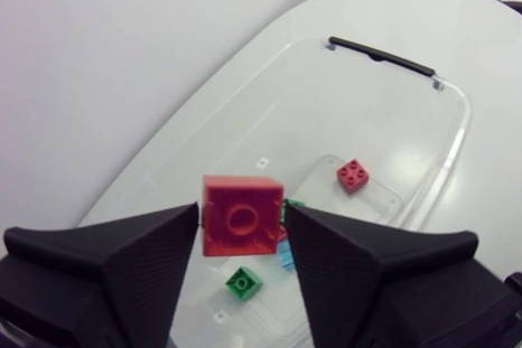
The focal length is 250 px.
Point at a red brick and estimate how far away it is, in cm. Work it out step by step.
Position in the image: (242, 214)
Edge pixels: (201, 215), (279, 215)
Size in pixels = 279 - 201 = 78 px
Actual size ≈ 3.2 cm
Distance from the camera = focal length · actual size / size in pixels = 250 · 3.2 / 78 = 10.3 cm
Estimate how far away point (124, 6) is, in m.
0.39
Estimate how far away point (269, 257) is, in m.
0.30
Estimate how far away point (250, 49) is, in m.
0.59
